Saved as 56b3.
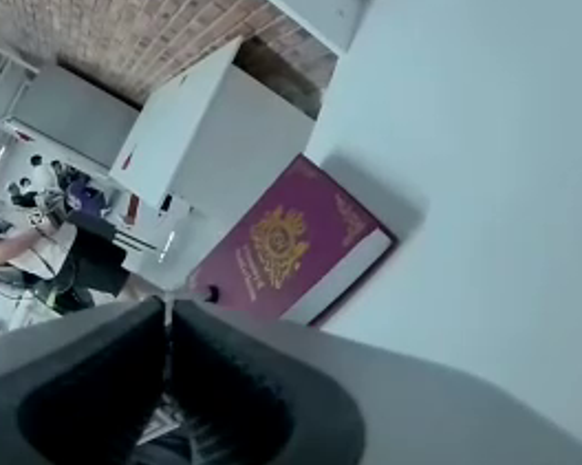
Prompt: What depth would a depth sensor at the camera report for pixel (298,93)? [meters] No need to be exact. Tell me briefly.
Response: The camera is 1.26 m from pixel (298,93).

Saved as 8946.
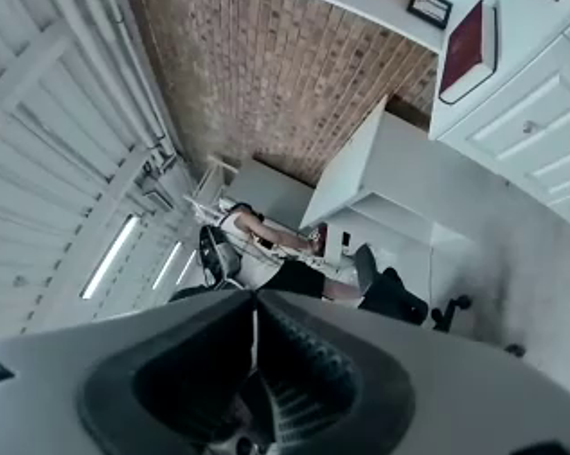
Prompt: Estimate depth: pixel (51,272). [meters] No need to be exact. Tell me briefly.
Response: Its depth is about 2.58 m.

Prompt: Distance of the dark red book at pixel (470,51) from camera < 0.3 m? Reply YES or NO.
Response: NO

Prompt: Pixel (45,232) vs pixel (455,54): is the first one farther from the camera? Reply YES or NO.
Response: YES

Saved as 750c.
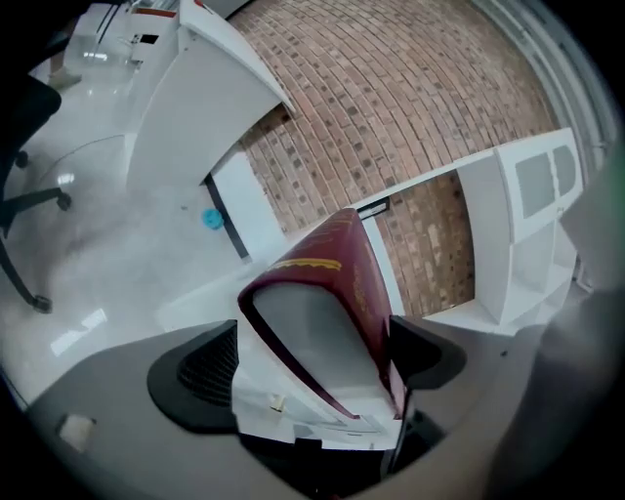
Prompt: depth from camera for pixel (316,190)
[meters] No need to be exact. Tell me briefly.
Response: Its depth is about 0.71 m.

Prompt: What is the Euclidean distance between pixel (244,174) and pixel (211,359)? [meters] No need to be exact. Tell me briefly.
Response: 0.93 m or so.

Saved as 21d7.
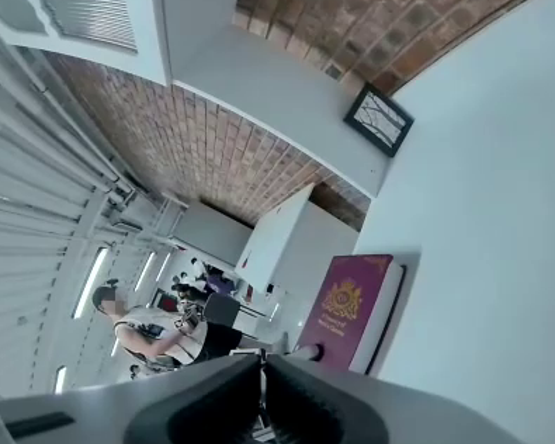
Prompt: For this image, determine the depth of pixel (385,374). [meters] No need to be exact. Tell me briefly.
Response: 0.23 m.

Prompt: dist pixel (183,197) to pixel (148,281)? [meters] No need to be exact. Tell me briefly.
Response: Roughly 2.32 m.

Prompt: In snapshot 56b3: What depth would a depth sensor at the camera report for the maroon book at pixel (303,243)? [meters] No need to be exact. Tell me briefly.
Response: 0.35 m from the camera.

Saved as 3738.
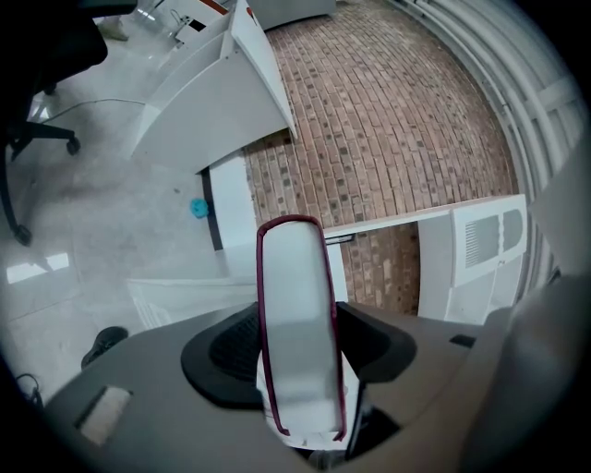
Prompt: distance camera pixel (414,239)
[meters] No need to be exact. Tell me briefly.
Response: I'd say 0.66 m.

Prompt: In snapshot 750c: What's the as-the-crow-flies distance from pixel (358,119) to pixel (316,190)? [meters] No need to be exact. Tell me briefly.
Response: ~0.40 m

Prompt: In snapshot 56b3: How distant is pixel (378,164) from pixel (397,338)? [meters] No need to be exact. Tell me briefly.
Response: 0.18 m or so.

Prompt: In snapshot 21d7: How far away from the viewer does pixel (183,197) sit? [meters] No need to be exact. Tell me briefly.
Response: Depth: 2.77 m.

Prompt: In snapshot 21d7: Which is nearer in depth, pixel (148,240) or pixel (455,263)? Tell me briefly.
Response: Pixel (455,263), by the look of it.

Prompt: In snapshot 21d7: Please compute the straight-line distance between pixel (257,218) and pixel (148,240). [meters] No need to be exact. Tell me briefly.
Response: The distance is about 3.02 m.

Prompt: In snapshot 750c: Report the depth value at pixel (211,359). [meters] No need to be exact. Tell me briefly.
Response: Depth: 0.06 m.

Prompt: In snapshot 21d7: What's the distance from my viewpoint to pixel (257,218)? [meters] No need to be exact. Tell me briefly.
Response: 2.25 m or so.

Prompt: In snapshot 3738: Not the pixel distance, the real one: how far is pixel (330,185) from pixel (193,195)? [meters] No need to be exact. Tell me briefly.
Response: Just about 0.87 m.

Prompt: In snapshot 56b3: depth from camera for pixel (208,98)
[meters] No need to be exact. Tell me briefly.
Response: That's 0.95 m.

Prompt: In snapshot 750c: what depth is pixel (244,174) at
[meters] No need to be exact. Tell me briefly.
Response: I'd estimate 0.76 m.

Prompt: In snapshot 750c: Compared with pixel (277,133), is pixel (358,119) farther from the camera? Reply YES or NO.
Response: NO

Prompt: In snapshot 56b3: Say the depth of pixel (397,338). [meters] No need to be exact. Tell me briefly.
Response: Depth: 0.29 m.

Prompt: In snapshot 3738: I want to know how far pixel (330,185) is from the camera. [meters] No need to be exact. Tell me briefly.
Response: Maybe 0.74 m.

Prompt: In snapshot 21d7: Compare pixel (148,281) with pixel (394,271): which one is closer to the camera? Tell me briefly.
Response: Pixel (394,271), I think.

